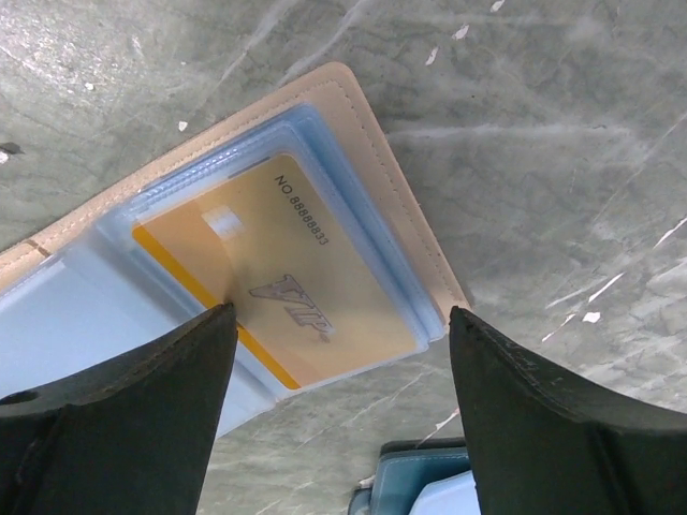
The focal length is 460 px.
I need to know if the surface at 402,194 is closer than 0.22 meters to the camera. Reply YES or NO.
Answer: YES
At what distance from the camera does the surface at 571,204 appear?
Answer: About 0.149 meters.
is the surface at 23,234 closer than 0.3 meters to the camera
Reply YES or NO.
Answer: YES
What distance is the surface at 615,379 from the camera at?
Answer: The camera is 0.208 meters from the surface at 615,379.
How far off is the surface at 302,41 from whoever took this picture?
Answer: Roughly 0.114 meters.
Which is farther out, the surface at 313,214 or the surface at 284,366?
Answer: The surface at 284,366 is further.
